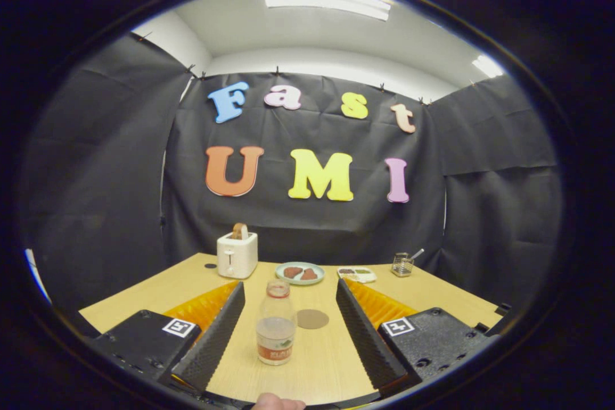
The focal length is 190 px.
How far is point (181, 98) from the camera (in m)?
0.859
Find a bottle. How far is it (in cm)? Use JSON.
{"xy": [277, 315], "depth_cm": 21.1}
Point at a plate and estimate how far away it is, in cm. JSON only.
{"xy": [295, 281], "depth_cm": 60.9}
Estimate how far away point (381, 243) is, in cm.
95.2
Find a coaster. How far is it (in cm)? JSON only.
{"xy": [313, 319], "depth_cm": 38.9}
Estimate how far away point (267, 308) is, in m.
0.217
